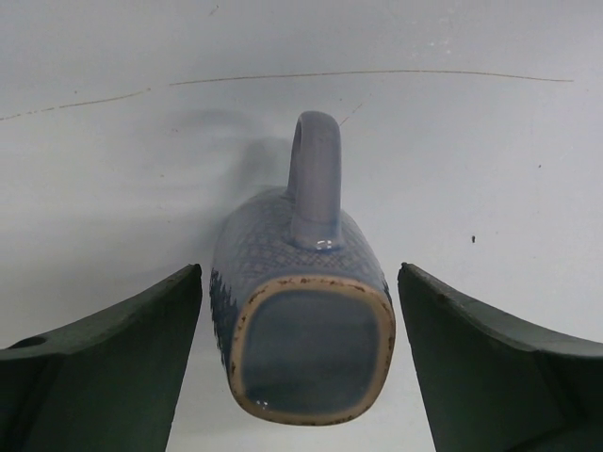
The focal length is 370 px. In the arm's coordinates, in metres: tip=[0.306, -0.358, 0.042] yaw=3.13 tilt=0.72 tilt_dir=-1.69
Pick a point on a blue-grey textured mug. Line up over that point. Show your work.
Blue-grey textured mug: pixel (302, 313)
Spot straight below the gripper: (300, 272)
Error right in the picture ≈ -0.004 m
Error up in the picture ≈ 0.007 m (as if seen from straight overhead; perspective puts the point's pixel below the landing spot)
Picture right, in the arm's axes = (cos(yaw), sin(yaw)) = (cos(3.13), sin(3.13)) = (-1.000, 0.012)
Picture up, in the arm's axes = (-sin(yaw), cos(yaw)) = (-0.012, -1.000)
Move = error right * picture right + error up * picture up = -0.004 * (-1.000, 0.012) + 0.007 * (-0.012, -1.000) = (0.004, -0.007) m
Goal = tip + move = (0.306, -0.358) + (0.004, -0.007) = (0.310, -0.365) m
Length of the move = sqrt(0.004^2 + (-0.007)^2) = 0.008 m
Lined up before the move (within 0.02 m)? 0.008 < 0.02, so yes
